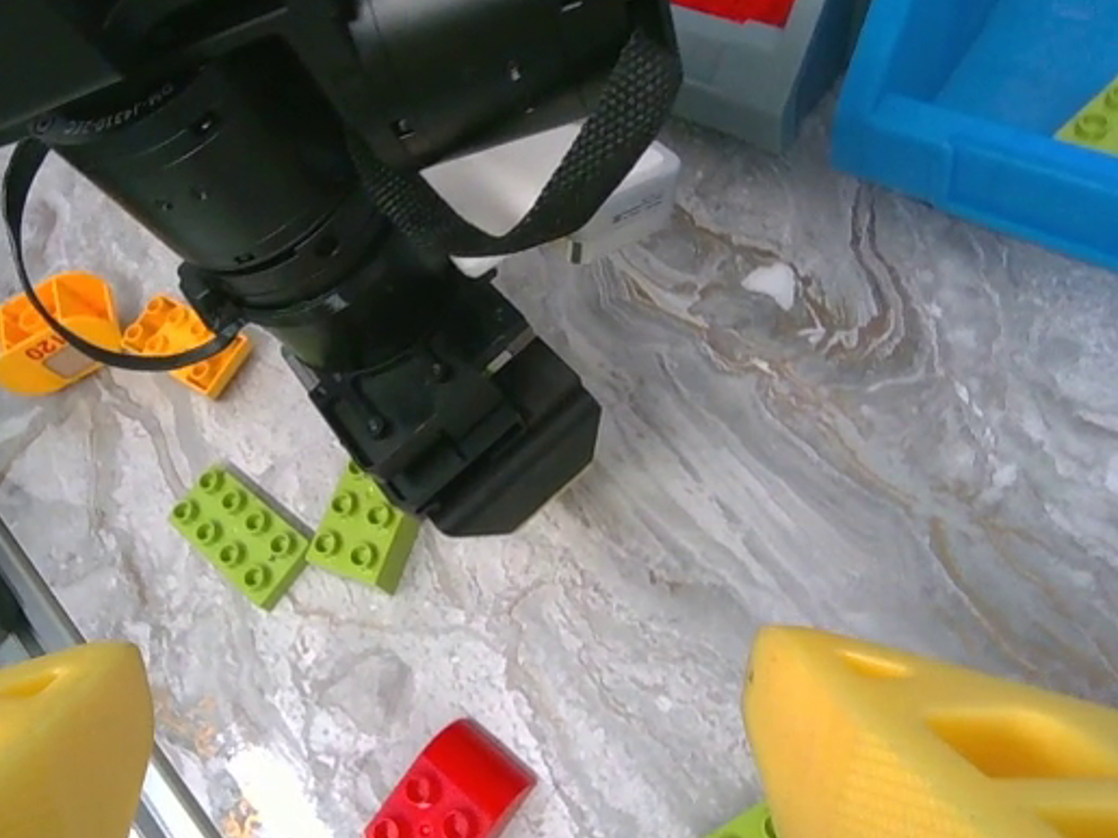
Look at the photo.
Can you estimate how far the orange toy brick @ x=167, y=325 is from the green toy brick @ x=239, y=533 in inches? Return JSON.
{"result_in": 4.4}
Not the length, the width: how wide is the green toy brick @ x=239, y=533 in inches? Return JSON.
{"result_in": 1.2}
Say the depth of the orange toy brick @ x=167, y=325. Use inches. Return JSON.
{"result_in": 15.7}
